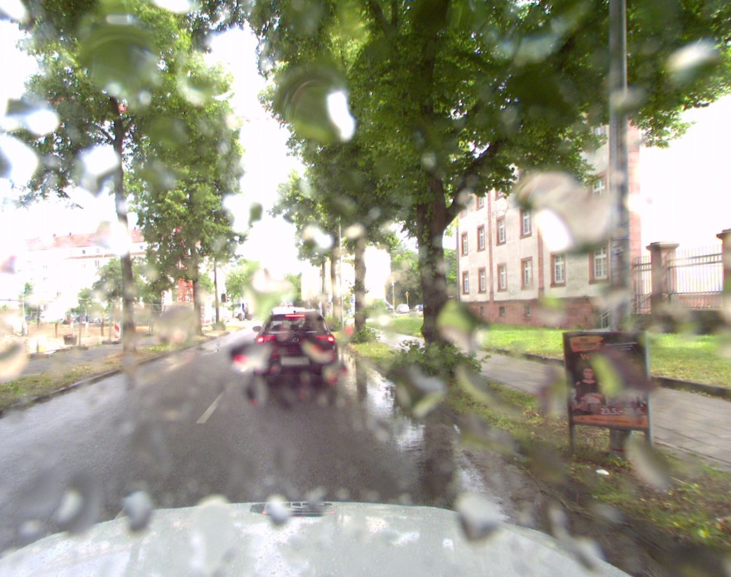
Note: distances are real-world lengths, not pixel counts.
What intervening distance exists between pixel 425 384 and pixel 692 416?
12.7ft

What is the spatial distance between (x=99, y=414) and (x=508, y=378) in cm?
740

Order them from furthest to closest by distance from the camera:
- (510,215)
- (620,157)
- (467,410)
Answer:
1. (510,215)
2. (467,410)
3. (620,157)

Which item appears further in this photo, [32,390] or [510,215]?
[510,215]

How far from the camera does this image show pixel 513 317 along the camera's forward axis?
36.6m

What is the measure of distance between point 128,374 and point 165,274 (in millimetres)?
15540

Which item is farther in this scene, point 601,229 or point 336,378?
point 601,229

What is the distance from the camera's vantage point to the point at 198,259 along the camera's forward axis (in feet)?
89.7

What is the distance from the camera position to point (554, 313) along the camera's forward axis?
31243mm

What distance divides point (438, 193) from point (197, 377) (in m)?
6.75

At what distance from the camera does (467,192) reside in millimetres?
10643

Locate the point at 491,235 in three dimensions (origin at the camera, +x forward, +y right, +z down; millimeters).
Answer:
(40153, 8983, -3921)

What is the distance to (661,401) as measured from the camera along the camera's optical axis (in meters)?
7.96

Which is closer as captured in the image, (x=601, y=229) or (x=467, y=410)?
(x=467, y=410)

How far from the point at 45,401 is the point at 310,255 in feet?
125

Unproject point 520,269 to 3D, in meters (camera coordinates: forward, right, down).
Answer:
(35.61, 9.82, -1.20)

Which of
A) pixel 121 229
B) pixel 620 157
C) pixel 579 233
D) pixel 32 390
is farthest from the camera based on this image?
pixel 579 233

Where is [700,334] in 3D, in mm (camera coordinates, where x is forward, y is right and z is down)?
(19083, 11027, 1598)

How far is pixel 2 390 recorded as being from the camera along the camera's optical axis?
8820 millimetres

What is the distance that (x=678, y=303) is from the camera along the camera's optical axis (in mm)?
22750

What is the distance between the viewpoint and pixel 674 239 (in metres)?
25.3

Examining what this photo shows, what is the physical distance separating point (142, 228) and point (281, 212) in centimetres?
897

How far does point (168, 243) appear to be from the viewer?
28025mm
